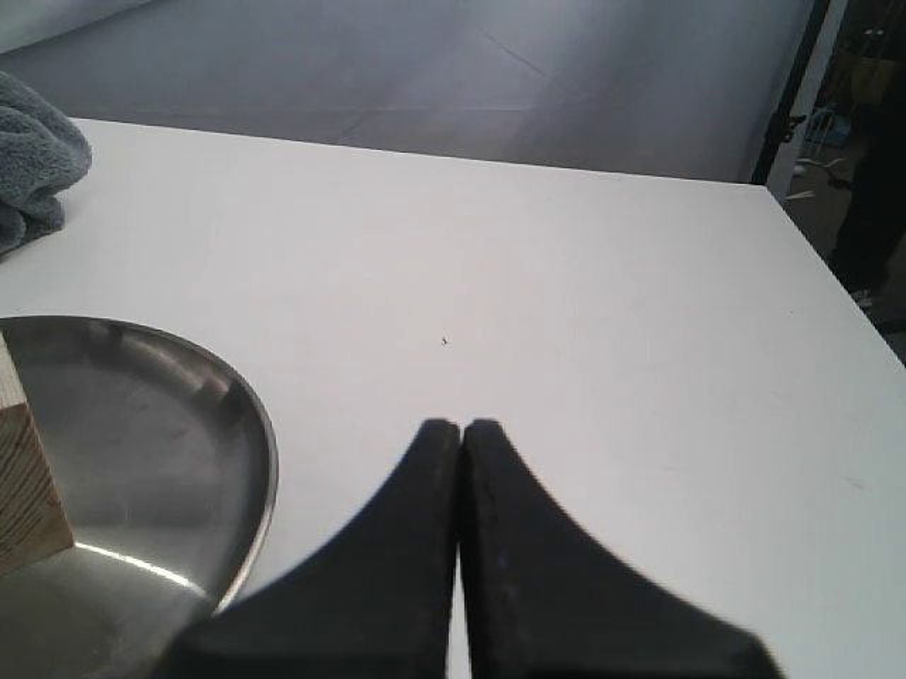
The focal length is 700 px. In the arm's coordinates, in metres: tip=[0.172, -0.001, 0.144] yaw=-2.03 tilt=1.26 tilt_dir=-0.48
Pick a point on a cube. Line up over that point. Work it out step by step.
Cube: pixel (30, 481)
Where the gripper would land: below the picture
Error right in the picture ≈ -0.147 m
Error up in the picture ≈ 0.095 m
Picture right, in the arm's axes = (cos(yaw), sin(yaw)) = (cos(-2.03), sin(-2.03)) = (-0.443, -0.896)
Picture up, in the arm's axes = (-sin(yaw), cos(yaw)) = (0.896, -0.443)
Move = error right × picture right + error up × picture up = -0.147 × (-0.443, -0.896) + 0.095 × (0.896, -0.443) = (0.150, 0.090) m
Target = tip + move = (0.172, -0.001) + (0.150, 0.090) = (0.322, 0.089) m
Length of the move = √(0.150² + 0.090²) = 0.175 m
Lined up before moving (within 0.02 m)? 0.175 ≥ 0.02, so no
